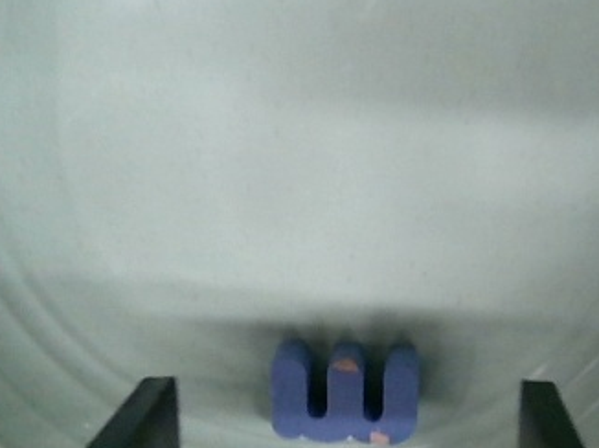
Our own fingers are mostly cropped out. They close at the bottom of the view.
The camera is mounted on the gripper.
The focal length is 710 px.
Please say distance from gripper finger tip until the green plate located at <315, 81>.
approximately 81 mm
